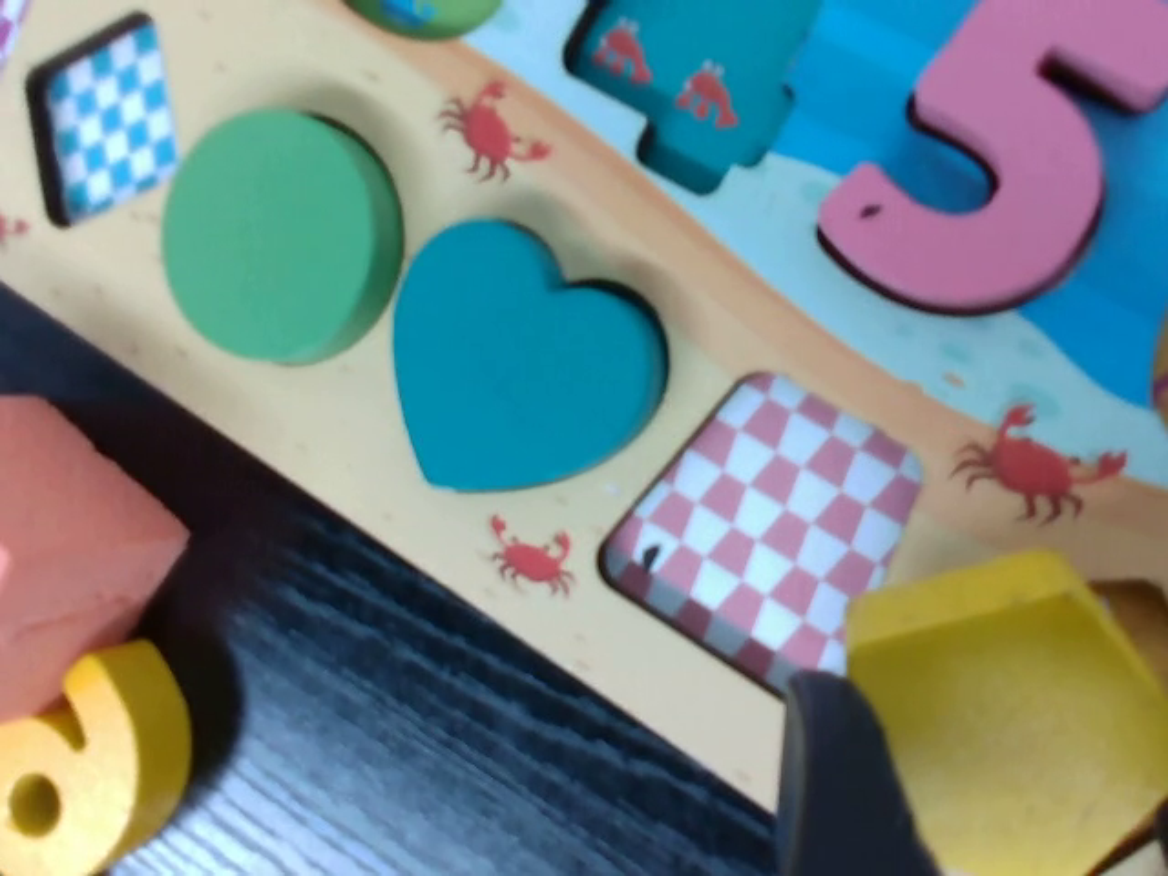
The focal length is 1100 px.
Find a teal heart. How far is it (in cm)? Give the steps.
Pixel: (530, 373)
Endpoints: (397, 369), (660, 331)
Size in the image = sqrt((660 - 397)^2 + (369 - 331)^2) = 266 px
Physical size ≈ 2.6 cm
Distance = focal length * physical size / size in the image = 1100 * 2.6 / 266 = 10.8 cm
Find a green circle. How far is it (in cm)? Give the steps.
Pixel: (281, 223)
Endpoints: (282, 112), (282, 362)
Size in the image = 362 - 112 = 250 px
Physical size ≈ 2.3 cm
Distance = focal length * physical size / size in the image = 1100 * 2.3 / 250 = 10.1 cm
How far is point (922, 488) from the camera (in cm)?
9.7
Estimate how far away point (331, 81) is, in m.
0.11
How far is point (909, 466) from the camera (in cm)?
9.8
